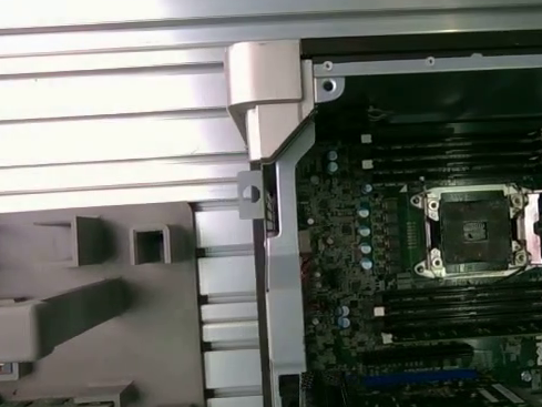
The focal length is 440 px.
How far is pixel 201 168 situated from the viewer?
1.249 feet

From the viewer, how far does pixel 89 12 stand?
0.391 meters

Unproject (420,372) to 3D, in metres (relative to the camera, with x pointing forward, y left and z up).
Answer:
(0.344, -0.121, -0.136)

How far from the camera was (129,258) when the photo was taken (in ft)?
1.223

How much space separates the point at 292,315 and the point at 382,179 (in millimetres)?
187

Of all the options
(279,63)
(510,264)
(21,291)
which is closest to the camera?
(279,63)

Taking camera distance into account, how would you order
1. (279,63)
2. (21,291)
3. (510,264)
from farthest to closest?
(21,291), (510,264), (279,63)

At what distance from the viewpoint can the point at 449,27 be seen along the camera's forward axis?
1.241ft

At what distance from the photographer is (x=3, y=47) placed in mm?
393

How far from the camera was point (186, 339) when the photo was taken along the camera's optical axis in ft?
1.206

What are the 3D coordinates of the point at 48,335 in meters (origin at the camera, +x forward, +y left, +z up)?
(0.243, 0.121, -0.072)

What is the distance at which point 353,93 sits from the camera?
254 mm

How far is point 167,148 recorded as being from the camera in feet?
1.254

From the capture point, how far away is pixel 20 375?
0.359m

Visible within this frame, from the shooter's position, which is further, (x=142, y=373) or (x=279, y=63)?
(x=142, y=373)

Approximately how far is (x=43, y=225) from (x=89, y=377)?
0.132m

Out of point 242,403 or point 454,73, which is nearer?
point 454,73

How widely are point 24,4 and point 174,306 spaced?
0.290 meters

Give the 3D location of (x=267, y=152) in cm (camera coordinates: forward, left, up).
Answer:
(21.2, 0.1, 2.4)

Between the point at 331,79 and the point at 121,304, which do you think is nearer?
the point at 331,79

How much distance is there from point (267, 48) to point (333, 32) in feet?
0.639

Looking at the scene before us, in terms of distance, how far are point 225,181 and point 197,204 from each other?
3.1 cm

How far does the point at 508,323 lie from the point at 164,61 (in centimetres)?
36.1
